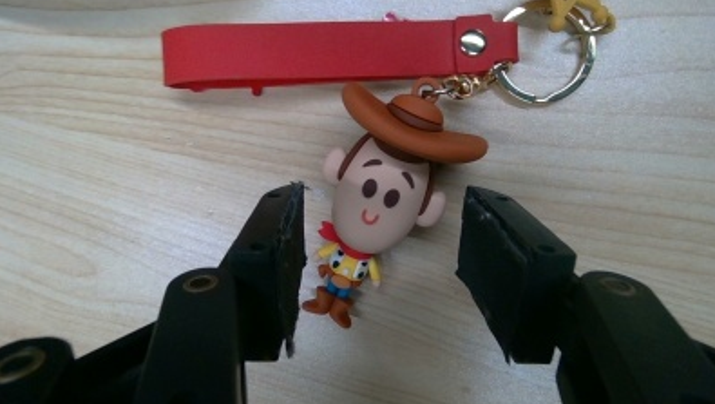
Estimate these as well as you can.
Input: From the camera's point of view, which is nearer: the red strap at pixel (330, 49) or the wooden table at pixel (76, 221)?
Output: The red strap is the nearer one.
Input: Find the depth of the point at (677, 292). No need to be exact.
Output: I'd say 0.12 m.
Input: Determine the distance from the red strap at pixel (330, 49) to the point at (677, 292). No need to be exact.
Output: approx 0.13 m
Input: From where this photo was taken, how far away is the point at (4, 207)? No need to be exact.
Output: Maybe 0.14 m.
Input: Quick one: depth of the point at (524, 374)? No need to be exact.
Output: The camera is 0.12 m from the point at (524, 374).
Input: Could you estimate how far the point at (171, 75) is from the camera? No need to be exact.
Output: It's about 0.12 m away.
